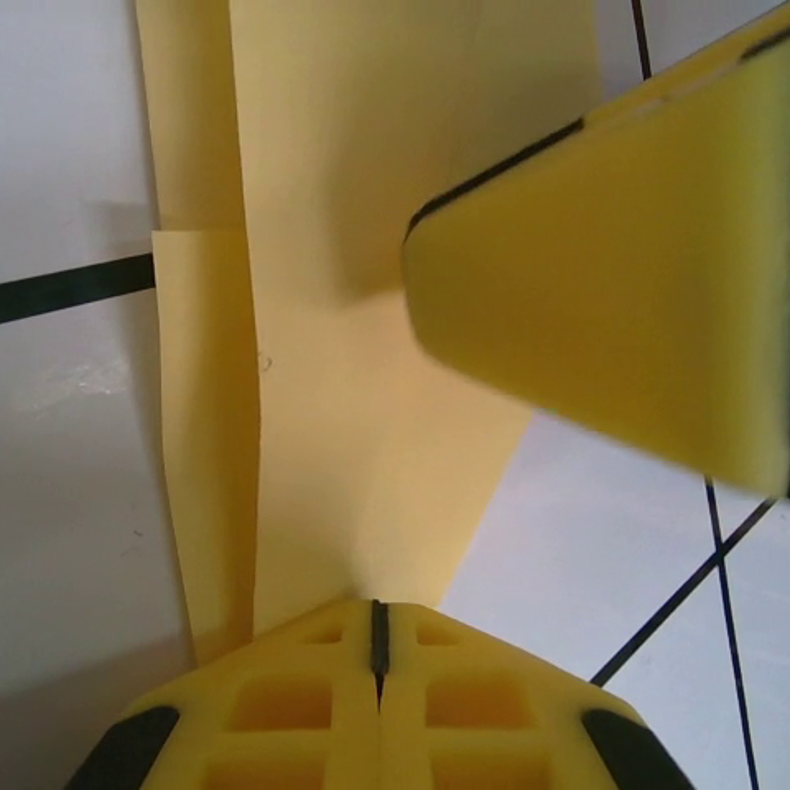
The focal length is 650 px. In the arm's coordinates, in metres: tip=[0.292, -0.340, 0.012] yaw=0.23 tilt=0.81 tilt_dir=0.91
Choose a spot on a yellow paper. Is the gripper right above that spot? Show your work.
Yellow paper: pixel (376, 102)
Spot straight below the gripper: (360, 627)
Offset right in the picture: about 0.001 m
Offset up in the picture: about 0.078 m
Picture right, in the arm's axes = (cos(yaw), sin(yaw)) = (cos(0.23), sin(0.23)) = (0.974, 0.228)
Picture up, in the arm's axes = (-sin(yaw), cos(yaw)) = (-0.228, 0.974)
Move = offset right * picture right + offset up * picture up = 0.001 * (0.974, 0.228) + 0.078 * (-0.228, 0.974) = (-0.017, 0.076) m
Target = tip + move = (0.292, -0.340) + (-0.017, 0.076) = (0.275, -0.264) m
Distance to move = sqrt((-0.017)^2 + 0.076^2) = 0.078 m
Lined up (within 0.02 m)? 0.078 >= 0.02, so no
